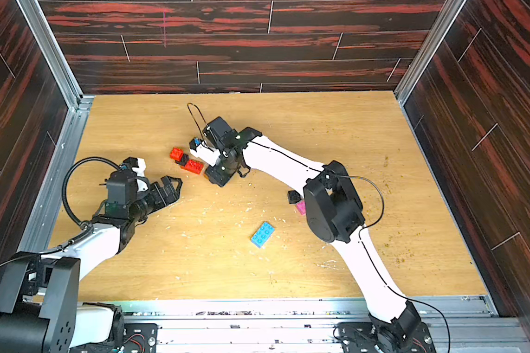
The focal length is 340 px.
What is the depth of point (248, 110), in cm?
120.0
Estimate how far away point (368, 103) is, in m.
1.219
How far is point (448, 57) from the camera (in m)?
0.999
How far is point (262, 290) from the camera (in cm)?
83.1
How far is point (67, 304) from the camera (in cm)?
44.5
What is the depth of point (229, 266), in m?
0.861
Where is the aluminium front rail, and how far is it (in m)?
(294, 339), 0.767 m
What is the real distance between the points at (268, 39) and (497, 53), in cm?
58.0
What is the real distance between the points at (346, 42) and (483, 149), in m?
0.472
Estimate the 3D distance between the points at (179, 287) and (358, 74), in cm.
89.8
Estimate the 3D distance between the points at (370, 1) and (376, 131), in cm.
42.2
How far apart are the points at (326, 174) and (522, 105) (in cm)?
50.0
